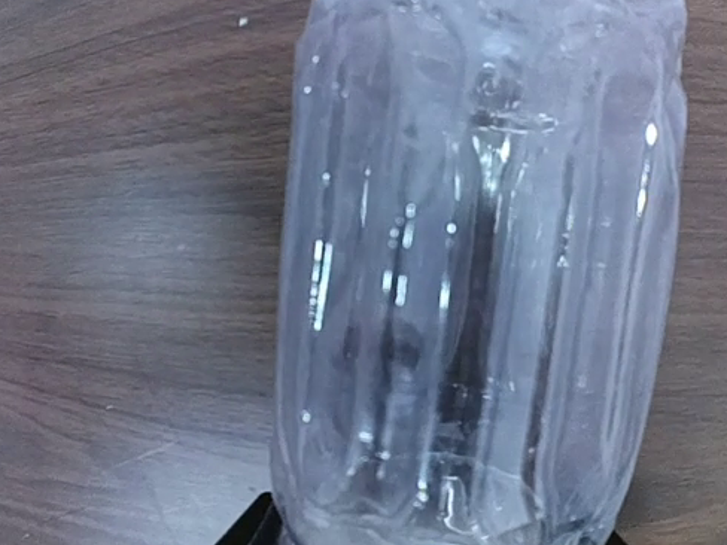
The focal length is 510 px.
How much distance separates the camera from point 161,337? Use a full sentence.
The camera's distance to point 161,337 comes out to 13.0 centimetres.
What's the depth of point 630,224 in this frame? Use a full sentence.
From the lens, point 630,224 is about 10.7 centimetres away.
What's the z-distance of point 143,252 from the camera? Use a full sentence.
From where the picture was taken, point 143,252 is about 13.1 centimetres away.
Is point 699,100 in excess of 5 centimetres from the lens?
Yes
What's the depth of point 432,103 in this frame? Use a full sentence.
From where the picture was taken, point 432,103 is about 10.9 centimetres away.
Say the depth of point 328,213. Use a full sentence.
The range from the camera to point 328,213 is 11.9 centimetres.
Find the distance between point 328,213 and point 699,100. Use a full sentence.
The actual distance between point 328,213 and point 699,100 is close to 9.9 centimetres.
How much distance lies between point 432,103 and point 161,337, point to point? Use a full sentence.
Point 432,103 and point 161,337 are 9.2 centimetres apart.
